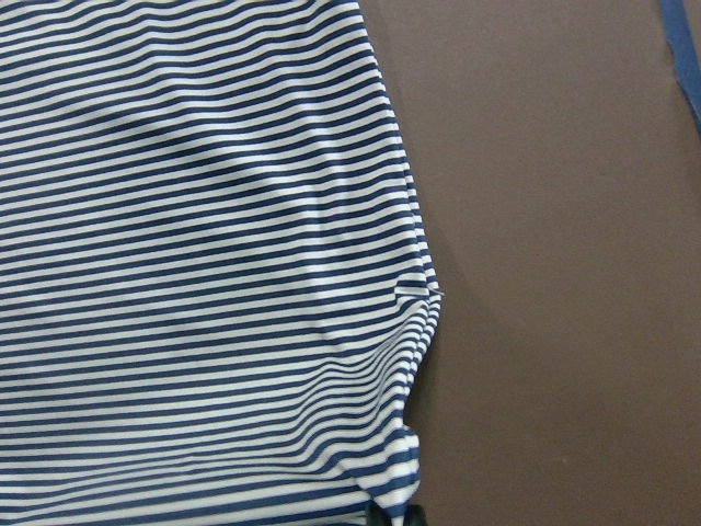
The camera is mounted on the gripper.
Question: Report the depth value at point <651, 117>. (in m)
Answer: 0.217m

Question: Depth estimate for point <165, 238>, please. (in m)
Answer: 0.250m

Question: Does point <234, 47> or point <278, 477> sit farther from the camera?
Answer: Point <234, 47>

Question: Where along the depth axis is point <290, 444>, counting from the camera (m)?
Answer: 0.216m

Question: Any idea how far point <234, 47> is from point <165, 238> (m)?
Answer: 0.099m

